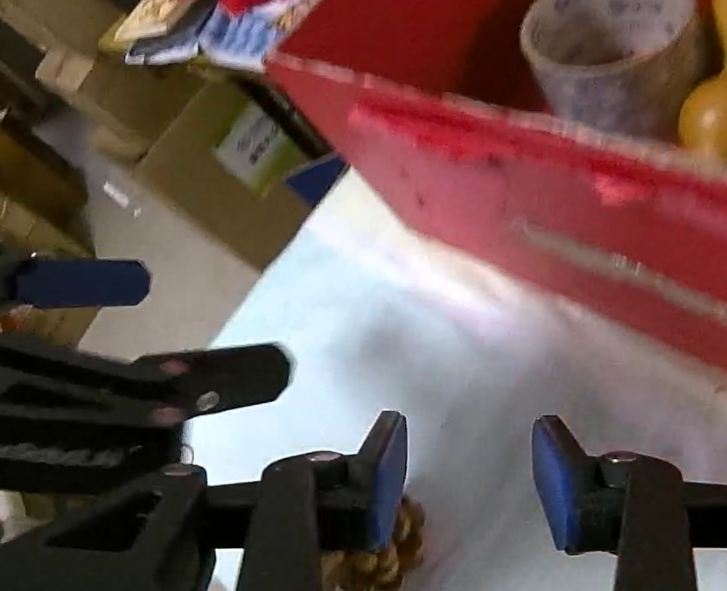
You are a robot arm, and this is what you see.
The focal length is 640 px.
How far away does the point at (198, 179) sit from the point where this was shot (mm)? Digits only.
1219
How far away does the brown pine cone @ (394, 564) sit from the point where this was shot (mm)? Digits only.
251
How far away does the point at (692, 128) sit from the point where this was shot (mm)? Digits only.
227
How far away does the point at (661, 108) sit from the point where this was shot (mm)? Digits only.
235
